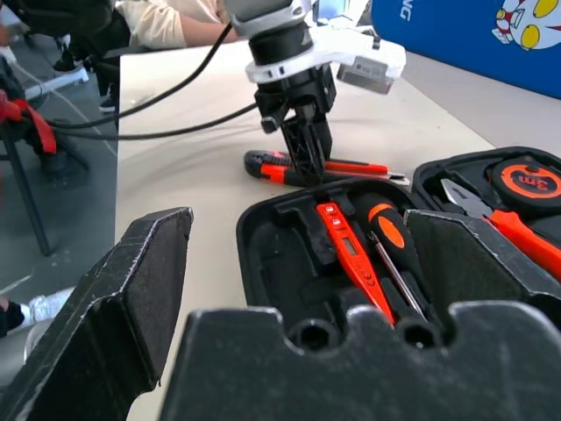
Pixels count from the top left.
> Tell me the distance from the viewpoint to the spot at x=361, y=287. Report lengths in centimeters. Roughly is fine.
About 22 centimeters.
> What is the distance between the spot at x=149, y=14 and the spot at x=361, y=287, measured point to point? Report lengths in centimeters. Roughly is fine.
About 91 centimeters.
> Measure the spot at x=207, y=295 to the spot at x=418, y=307, straight line. Report lengths in centimeters. Roughly is fine.
About 14 centimeters.
> How far does the spot at x=386, y=172 sit from the spot at x=259, y=27? Report lengths in centimeters. Roughly is fine.
About 17 centimeters.
